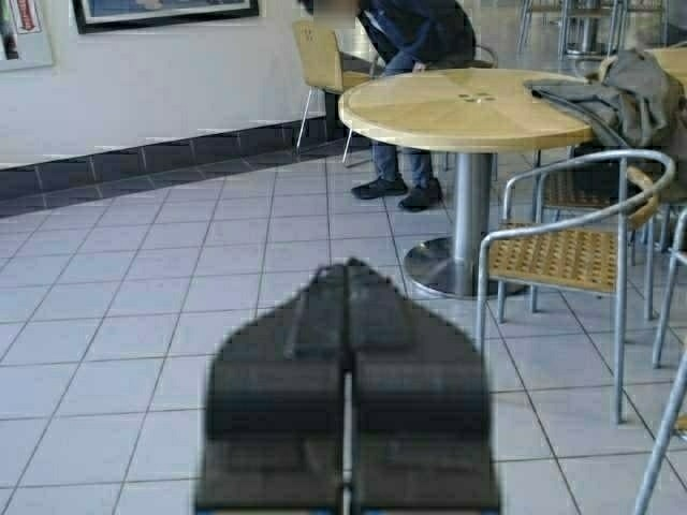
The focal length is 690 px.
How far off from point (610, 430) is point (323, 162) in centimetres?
213.1

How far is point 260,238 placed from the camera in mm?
2751

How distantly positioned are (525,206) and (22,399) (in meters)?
1.996

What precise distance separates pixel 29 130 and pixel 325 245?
1.539 meters

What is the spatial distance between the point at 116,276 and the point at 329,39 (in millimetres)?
1449

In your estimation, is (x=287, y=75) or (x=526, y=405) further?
(x=287, y=75)

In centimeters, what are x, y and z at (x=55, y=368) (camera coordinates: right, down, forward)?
(-94.0, 37.6, 205.6)

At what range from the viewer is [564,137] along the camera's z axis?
190.4cm

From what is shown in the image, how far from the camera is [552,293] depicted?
229.8cm

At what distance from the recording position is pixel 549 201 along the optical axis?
204.1cm

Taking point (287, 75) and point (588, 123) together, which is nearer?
point (588, 123)

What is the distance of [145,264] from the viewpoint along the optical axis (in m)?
2.611

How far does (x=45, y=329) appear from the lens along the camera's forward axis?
7.367ft

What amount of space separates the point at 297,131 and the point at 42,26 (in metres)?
1.271

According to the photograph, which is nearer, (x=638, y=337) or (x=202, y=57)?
(x=638, y=337)

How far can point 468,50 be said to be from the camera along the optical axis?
109.80 inches

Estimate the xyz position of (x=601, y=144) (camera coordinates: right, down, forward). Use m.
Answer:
(0.657, -0.281, 1.981)

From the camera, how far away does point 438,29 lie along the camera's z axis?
8.730ft

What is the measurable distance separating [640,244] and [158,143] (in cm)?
224.3

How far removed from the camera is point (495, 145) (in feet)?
6.142

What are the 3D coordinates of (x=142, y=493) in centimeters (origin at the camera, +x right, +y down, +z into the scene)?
(-53.2, 58.3, 160.5)
